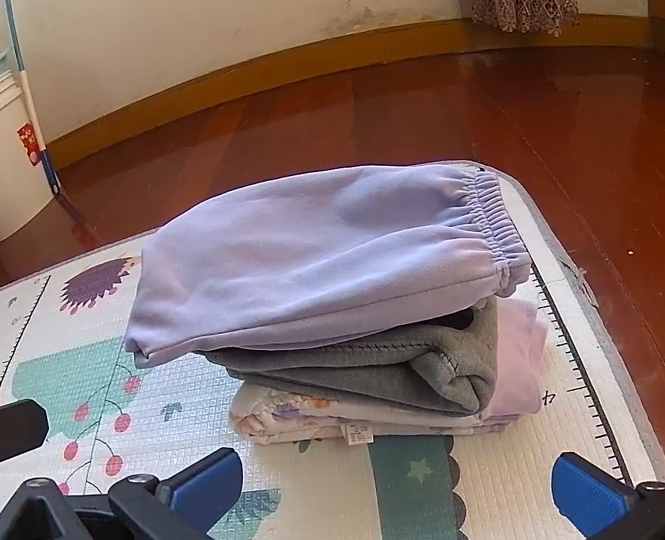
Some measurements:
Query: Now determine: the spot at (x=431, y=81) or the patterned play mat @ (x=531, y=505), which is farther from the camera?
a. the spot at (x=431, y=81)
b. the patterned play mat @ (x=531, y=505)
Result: a
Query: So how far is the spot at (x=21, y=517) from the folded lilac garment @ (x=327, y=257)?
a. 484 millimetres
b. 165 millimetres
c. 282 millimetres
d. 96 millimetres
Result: c
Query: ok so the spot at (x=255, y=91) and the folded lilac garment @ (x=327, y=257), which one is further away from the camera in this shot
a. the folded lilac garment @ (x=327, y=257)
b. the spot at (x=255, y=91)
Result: b
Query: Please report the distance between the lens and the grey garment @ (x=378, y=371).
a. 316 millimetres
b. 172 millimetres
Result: a
